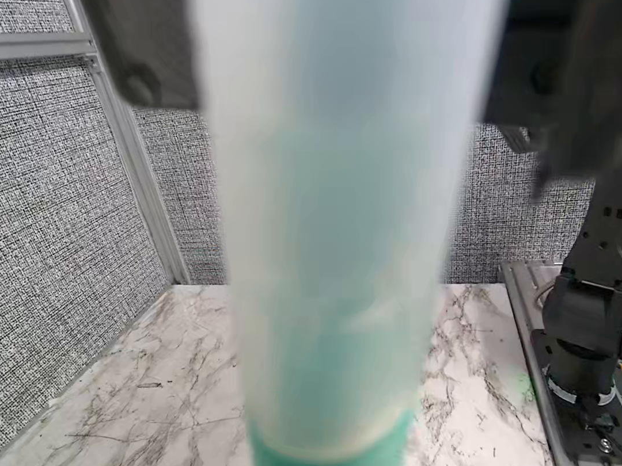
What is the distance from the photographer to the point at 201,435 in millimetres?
483

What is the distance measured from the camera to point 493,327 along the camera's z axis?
0.59 m

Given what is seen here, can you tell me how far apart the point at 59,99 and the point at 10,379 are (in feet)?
1.51

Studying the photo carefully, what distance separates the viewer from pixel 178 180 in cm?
86.4

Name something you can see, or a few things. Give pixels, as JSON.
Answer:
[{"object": "frosted cap", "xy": [333, 198]}]

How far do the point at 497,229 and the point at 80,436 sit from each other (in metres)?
0.74

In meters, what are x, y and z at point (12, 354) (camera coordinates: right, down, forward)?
(-0.471, 0.182, 0.596)

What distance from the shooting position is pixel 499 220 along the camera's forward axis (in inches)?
27.80

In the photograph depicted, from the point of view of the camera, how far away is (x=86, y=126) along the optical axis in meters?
0.78

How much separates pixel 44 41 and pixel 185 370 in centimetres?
57.0

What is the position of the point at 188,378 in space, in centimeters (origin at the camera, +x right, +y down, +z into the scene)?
(-19.2, 21.5, 58.5)

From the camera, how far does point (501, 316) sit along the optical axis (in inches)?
23.93

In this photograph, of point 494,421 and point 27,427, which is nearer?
point 494,421

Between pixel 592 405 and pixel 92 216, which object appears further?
pixel 92 216

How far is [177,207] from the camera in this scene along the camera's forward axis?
0.89 metres

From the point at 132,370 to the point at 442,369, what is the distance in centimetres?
49.2

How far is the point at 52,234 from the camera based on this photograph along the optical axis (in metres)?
0.69
